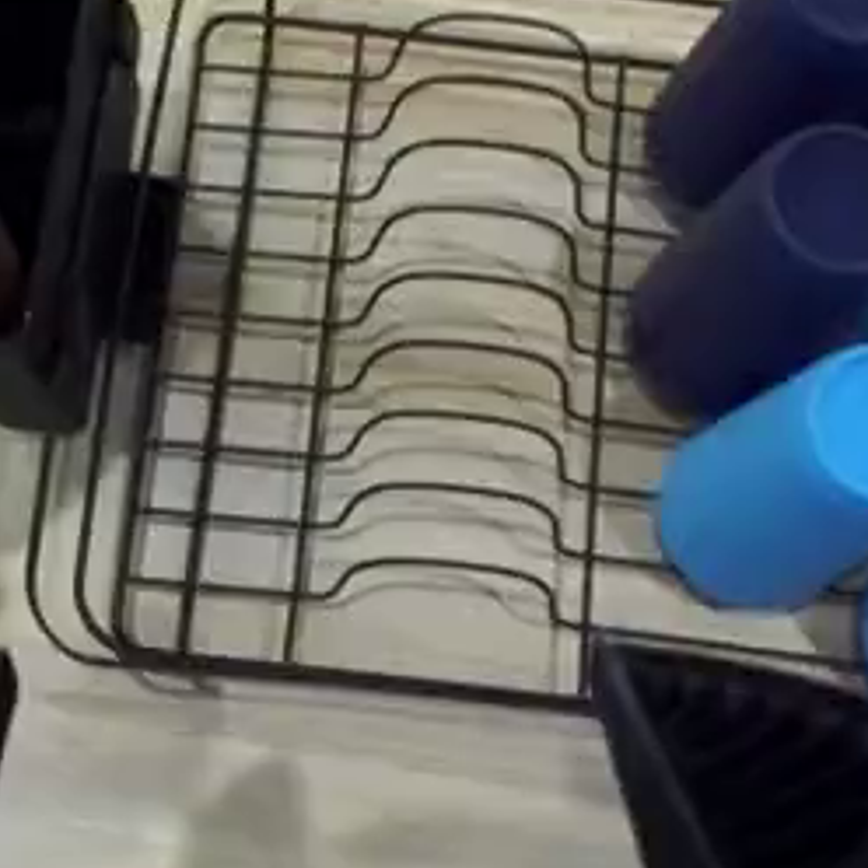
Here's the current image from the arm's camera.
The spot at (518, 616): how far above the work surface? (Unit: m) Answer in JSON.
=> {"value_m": 0.000}
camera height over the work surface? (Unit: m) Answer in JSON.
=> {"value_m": 0.487}
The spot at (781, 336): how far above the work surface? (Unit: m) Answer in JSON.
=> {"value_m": 0.084}
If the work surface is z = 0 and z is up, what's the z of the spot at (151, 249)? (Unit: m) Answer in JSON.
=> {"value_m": 0.032}
